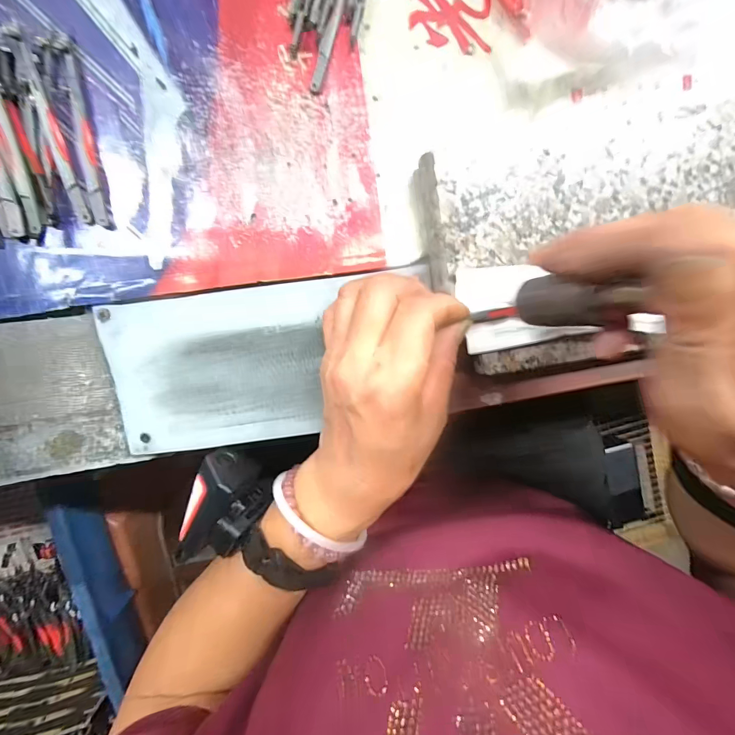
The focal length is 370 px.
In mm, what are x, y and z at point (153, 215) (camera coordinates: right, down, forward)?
(-128, -91, 224)

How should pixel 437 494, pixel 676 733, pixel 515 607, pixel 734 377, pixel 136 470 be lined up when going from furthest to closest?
1. pixel 136 470
2. pixel 437 494
3. pixel 515 607
4. pixel 676 733
5. pixel 734 377

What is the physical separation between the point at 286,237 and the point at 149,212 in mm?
82

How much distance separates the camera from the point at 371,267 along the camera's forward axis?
233mm

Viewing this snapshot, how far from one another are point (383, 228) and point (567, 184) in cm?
10.7

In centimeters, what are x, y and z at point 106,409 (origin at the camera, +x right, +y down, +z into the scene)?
(-16.3, 2.6, 23.4)

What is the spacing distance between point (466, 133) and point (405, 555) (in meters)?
0.277

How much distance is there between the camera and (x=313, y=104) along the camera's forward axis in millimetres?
223

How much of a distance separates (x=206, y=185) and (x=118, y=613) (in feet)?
1.458

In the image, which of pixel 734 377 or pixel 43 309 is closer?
pixel 734 377

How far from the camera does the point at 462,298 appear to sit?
0.212 meters

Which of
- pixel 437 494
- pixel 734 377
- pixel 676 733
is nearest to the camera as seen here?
pixel 734 377

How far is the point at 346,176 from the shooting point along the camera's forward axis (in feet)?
0.746

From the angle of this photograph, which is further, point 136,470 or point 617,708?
point 136,470

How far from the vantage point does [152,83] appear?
0.714 feet

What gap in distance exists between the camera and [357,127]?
224mm

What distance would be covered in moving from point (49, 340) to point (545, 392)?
12.19 inches

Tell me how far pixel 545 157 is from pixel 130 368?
10.63 inches

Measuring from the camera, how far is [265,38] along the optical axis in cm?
21.8

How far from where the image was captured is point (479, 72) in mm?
226

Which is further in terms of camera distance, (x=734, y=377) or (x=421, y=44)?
(x=421, y=44)

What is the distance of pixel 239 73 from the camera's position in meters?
0.218

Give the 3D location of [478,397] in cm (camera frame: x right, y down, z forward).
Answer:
(7.2, 2.0, 24.6)
